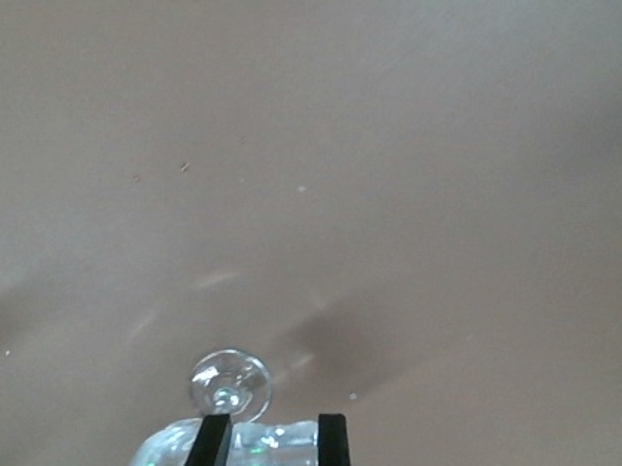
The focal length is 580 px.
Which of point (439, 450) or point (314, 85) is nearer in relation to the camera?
point (314, 85)

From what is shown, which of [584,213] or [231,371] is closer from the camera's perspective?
[584,213]

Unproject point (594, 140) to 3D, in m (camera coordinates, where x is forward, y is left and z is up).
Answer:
(0.441, -0.218, 0.071)

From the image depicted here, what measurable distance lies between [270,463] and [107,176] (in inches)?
14.26

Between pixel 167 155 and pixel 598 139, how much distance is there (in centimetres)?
33.7

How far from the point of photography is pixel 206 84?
1.468ft

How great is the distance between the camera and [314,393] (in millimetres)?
489

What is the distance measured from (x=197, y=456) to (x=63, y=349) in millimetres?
406

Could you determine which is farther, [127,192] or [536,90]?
[127,192]

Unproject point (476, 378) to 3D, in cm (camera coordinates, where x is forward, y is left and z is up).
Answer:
(48.0, -13.9, -12.2)

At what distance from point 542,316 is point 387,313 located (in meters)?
0.126

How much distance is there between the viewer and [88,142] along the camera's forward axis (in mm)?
460

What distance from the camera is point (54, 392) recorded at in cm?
50.0

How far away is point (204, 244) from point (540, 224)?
27.0 cm

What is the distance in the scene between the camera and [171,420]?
19.69 inches

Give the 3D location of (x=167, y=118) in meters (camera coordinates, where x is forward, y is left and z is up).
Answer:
(0.454, 0.113, 0.090)

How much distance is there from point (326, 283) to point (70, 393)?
0.245m

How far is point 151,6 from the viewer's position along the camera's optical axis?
439 mm

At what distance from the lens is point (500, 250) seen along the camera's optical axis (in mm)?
460

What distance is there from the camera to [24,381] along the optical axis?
0.500 m

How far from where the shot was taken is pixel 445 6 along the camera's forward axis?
429 mm
